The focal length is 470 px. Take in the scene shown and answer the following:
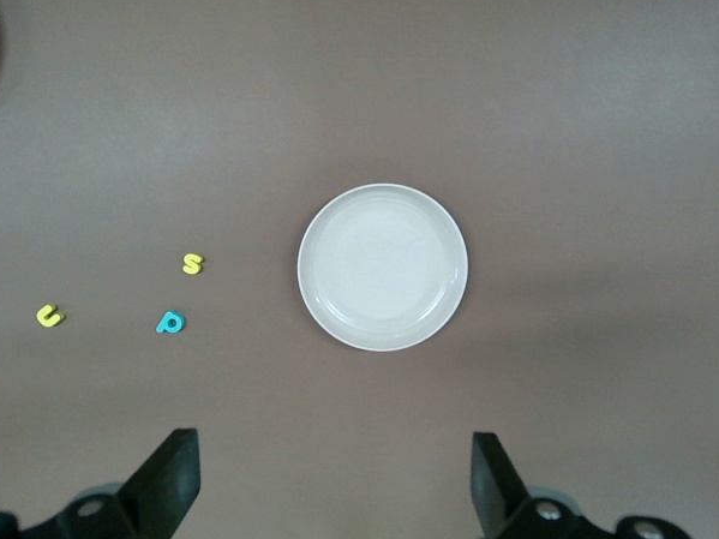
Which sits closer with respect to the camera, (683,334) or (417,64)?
(417,64)

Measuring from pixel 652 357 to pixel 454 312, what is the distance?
26.4cm

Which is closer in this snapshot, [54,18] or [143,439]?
[54,18]

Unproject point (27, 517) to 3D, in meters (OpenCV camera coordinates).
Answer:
(-0.443, 0.331, 0.623)

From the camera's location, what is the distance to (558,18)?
0.517m

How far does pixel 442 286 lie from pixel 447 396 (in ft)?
0.482

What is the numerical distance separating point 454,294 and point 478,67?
26.3 cm

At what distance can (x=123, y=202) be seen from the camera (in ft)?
1.816

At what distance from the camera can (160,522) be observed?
4.80 inches

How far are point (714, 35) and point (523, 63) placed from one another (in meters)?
0.220

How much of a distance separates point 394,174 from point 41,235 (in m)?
0.428

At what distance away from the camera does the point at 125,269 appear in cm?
56.7

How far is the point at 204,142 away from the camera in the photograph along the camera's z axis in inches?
21.31

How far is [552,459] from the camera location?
1.978 ft

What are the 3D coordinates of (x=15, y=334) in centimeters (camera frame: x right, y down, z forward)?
(-42.8, 8.1, 58.1)

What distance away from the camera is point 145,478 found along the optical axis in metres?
0.119

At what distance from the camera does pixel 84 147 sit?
0.543m

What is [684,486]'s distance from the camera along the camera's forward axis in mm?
607

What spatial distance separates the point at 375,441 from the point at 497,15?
0.534m

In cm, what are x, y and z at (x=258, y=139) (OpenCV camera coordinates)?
(-11.6, -15.0, 54.1)
